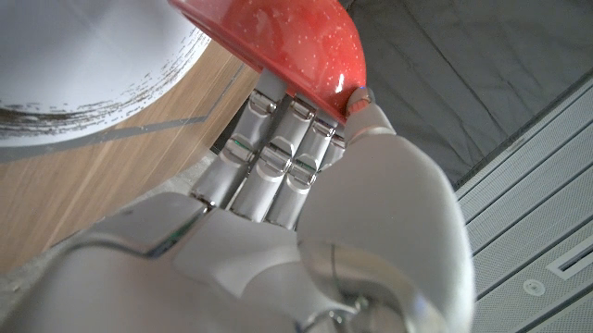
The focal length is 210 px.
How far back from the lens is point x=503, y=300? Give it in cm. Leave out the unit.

107.8

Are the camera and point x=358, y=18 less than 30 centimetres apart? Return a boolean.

False

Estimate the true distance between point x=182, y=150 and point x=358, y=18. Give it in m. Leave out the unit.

0.662

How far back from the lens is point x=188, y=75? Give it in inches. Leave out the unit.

12.1

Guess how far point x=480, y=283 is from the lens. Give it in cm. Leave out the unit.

120.2

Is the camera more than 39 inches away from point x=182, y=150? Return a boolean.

False

